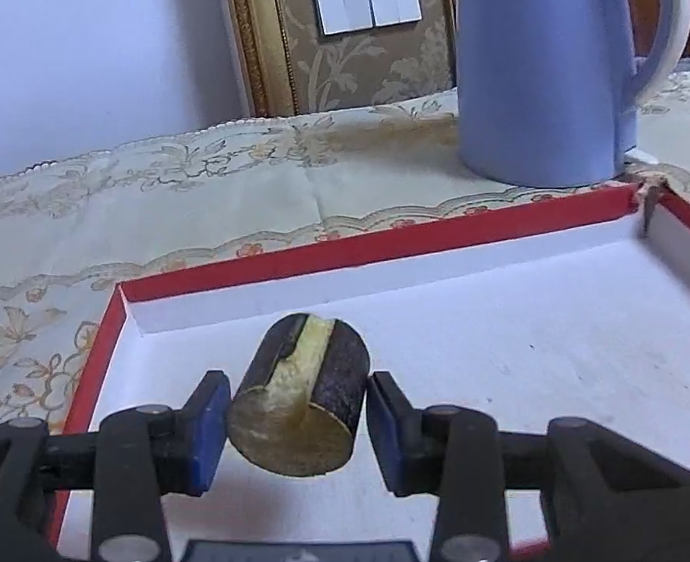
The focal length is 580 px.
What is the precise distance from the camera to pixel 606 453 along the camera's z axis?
84 mm

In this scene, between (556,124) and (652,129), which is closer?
(556,124)

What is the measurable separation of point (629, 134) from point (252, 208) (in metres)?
0.298

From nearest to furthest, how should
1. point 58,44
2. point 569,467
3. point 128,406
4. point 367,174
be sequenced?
point 569,467 < point 128,406 < point 367,174 < point 58,44

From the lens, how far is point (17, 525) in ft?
0.197

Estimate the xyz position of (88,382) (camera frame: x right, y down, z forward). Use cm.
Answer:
(-11.2, 4.6, 23.7)

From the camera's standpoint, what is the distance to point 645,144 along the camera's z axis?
45.8 cm

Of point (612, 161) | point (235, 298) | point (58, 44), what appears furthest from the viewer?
point (58, 44)

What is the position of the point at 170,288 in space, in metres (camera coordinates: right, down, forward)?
(-0.094, 0.005, 0.305)

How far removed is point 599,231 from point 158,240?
0.305 meters

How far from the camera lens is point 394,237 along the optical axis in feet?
1.014

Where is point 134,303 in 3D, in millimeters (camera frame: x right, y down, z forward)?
(-115, 13, 304)

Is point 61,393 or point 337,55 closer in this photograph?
point 61,393

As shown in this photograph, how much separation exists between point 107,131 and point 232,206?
0.571 metres

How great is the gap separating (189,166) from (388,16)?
501mm

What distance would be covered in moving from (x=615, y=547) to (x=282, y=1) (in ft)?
2.911

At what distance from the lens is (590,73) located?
36.9cm

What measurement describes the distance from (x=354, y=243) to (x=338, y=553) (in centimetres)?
25.1

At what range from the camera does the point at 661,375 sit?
0.770 feet

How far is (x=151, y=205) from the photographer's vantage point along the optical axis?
18.64 inches

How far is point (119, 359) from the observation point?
276 mm

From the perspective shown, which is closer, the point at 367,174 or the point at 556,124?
the point at 556,124

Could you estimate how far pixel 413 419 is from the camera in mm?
108
